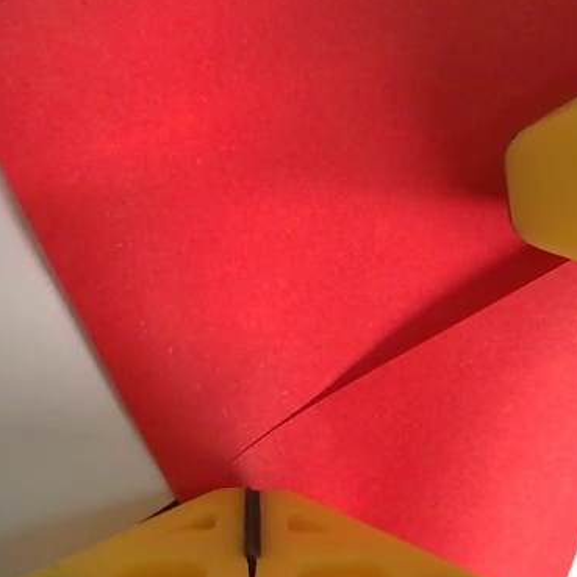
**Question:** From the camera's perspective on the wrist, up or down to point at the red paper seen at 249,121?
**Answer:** Up.

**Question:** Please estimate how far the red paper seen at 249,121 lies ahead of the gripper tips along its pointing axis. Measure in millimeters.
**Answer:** 32 millimetres.

